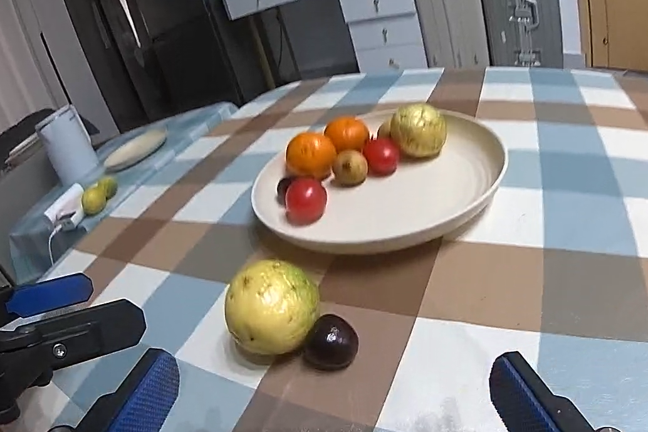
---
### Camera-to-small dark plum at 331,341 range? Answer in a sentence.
The distance between the camera and the small dark plum at 331,341 comes out to 178 mm.

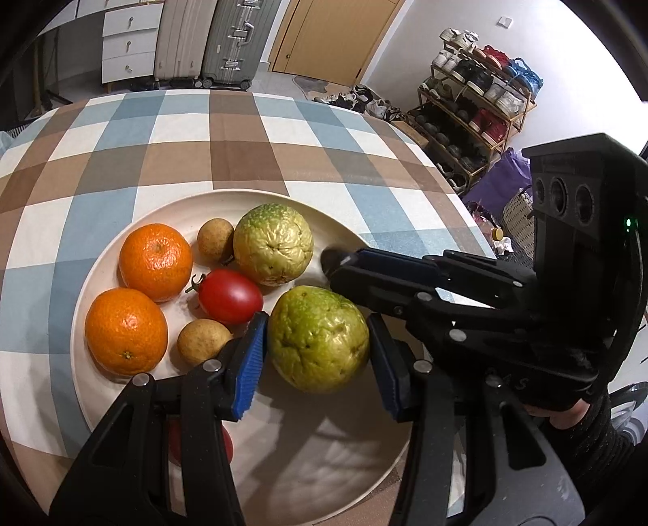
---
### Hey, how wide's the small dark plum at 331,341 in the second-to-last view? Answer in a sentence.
Edge to edge, the small dark plum at 331,341 in the second-to-last view spans 25 mm.

